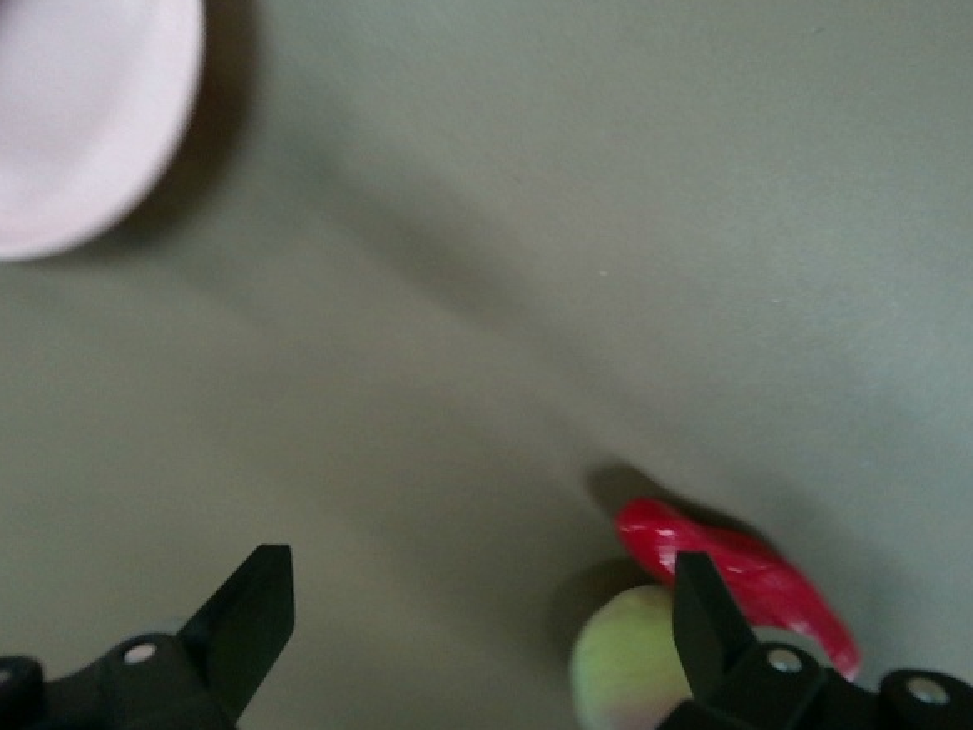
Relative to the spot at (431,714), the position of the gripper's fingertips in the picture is higher.
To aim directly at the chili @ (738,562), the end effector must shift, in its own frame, down.
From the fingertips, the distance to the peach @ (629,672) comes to 14.5 centimeters.
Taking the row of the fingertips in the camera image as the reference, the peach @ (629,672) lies below it.
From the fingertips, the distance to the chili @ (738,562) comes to 15.3 centimeters.
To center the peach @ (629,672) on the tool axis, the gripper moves 5.4 centimeters to the right and 8.7 centimeters down.
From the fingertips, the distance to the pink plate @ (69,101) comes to 24.3 centimeters.
